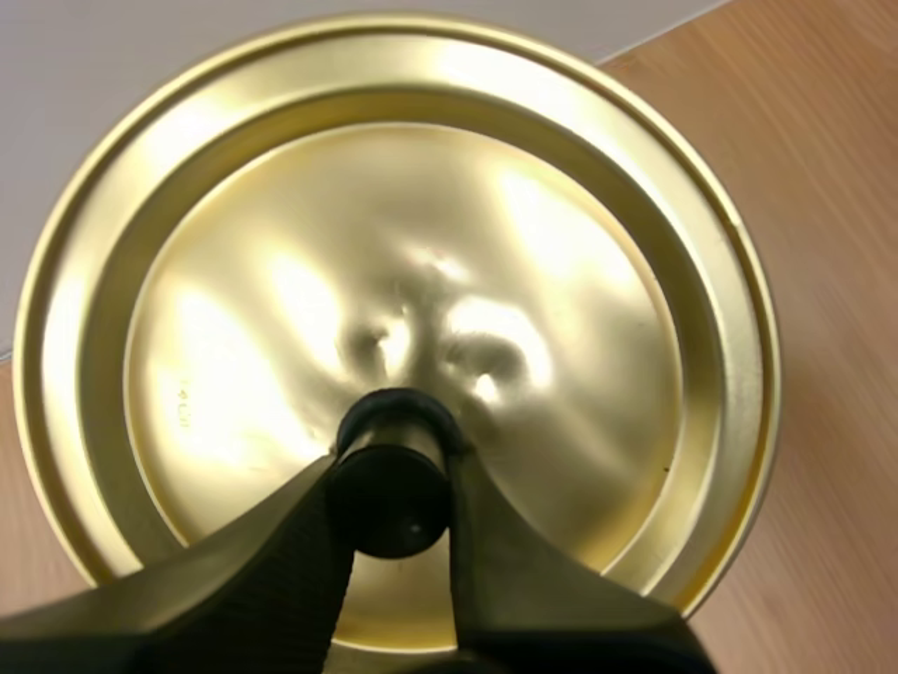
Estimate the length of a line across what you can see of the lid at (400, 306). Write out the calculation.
Physical size ≈ 18.9 cm
Opposite edges: (26, 287), (773, 325)
Apparent size = √((773 − 26)² + (325 − 287)²) = 748 px
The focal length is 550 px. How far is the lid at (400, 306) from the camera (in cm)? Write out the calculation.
Distance from the camera = focal length × physical size ÷ apparent size = 550 × 18.9 ÷ 748 = 13.9 cm
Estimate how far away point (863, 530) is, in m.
0.288
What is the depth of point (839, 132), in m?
0.328
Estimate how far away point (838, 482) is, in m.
0.294
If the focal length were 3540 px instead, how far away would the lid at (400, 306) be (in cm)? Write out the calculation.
Distance from the camera = focal length × physical size ÷ apparent size = 3540 × 18.9 ÷ 748 = 89.4 cm
